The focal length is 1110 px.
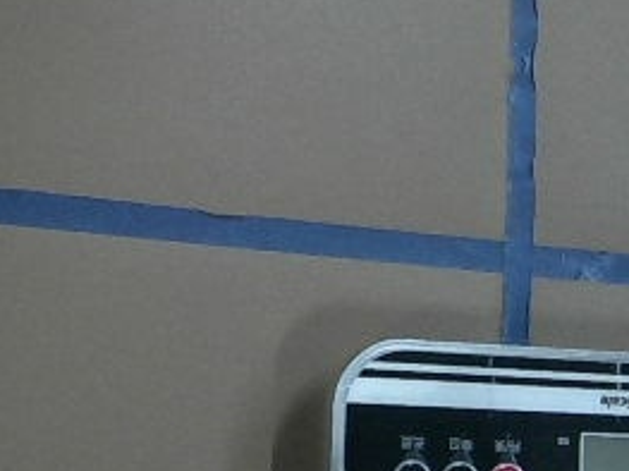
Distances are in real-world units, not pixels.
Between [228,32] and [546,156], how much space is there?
10.9 cm

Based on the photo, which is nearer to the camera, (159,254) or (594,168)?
(159,254)

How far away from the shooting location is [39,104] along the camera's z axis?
0.990ft

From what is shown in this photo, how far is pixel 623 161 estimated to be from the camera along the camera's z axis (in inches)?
14.58

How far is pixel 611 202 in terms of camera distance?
36.7 centimetres

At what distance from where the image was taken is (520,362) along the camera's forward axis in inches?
12.94

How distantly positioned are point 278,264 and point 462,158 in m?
0.069

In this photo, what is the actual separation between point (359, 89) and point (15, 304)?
121mm

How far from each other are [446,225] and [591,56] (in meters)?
0.076

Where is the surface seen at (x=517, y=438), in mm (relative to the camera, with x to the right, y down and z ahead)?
(57, 58, 326)

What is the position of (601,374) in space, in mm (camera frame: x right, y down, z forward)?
(83, 41, 338)

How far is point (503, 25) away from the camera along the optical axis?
359mm

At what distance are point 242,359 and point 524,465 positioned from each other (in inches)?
3.37

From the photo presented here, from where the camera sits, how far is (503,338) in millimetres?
350

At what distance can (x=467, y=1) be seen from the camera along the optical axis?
1.166 ft

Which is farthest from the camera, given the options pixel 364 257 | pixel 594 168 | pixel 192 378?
pixel 594 168

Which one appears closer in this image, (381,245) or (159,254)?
(159,254)

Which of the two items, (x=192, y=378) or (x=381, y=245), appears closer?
(x=192, y=378)

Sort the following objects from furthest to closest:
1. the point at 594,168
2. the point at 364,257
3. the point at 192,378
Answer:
1. the point at 594,168
2. the point at 364,257
3. the point at 192,378

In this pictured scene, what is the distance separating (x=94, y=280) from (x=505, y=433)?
0.124m

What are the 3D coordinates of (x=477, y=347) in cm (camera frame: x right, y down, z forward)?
(4.6, 3.2, 32.4)

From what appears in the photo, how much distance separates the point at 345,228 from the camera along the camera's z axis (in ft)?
1.094

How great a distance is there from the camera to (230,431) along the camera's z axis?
0.313 metres
